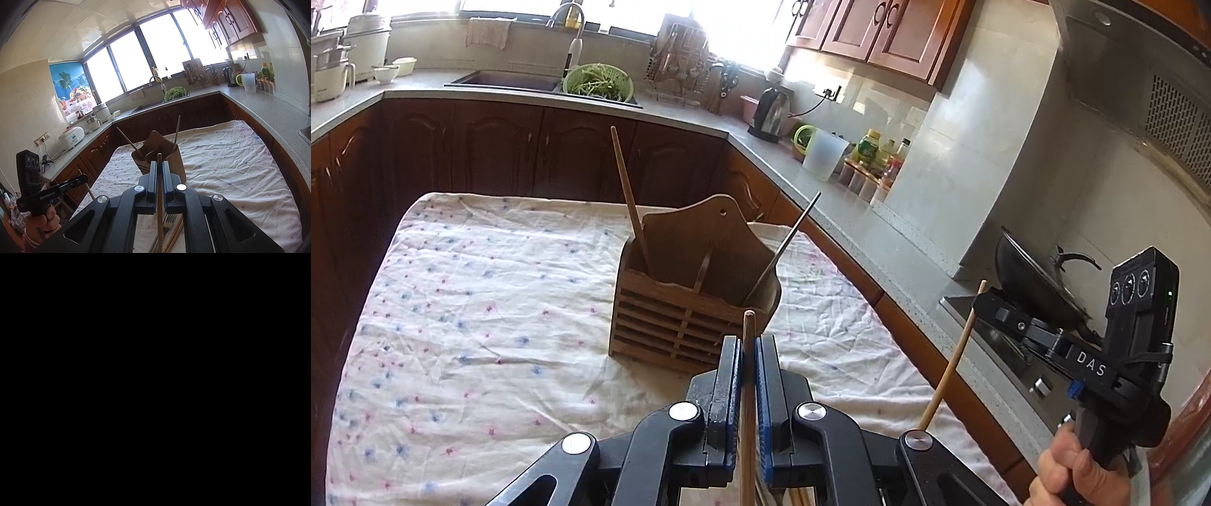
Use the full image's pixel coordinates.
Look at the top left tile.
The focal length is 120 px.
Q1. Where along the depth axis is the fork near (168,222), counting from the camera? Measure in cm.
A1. ~25.7 cm

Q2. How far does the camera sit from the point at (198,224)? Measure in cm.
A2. ~4.6 cm

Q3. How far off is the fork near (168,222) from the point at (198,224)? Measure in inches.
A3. ~11.2 in

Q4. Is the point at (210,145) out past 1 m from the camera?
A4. No

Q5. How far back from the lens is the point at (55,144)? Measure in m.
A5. ~1.169 m

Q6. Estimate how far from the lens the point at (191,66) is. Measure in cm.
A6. ~137.6 cm

